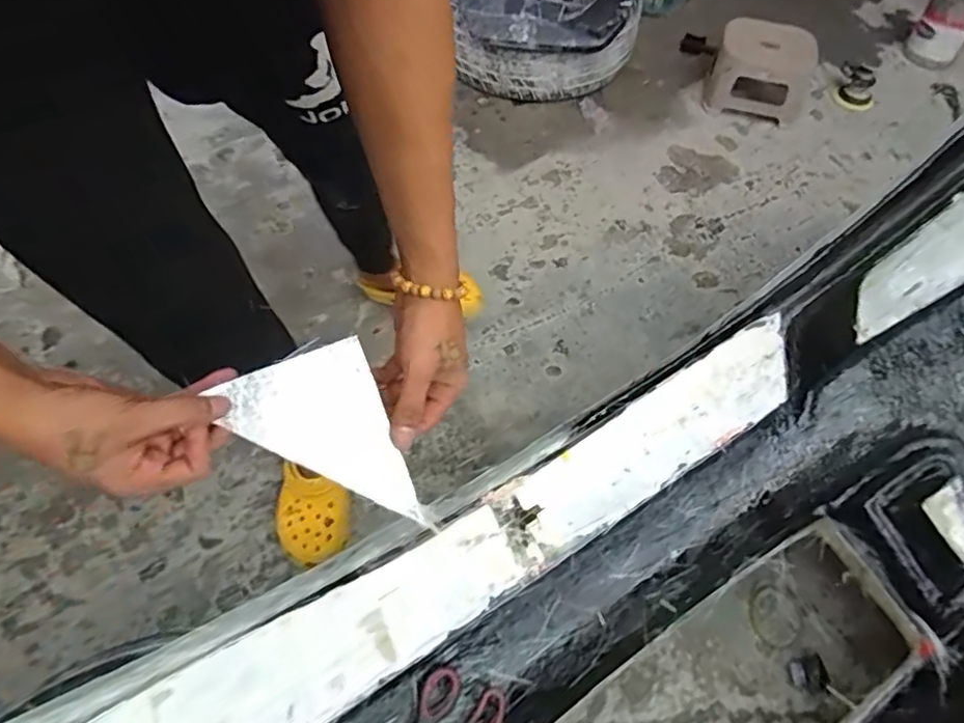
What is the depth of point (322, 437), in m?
0.45
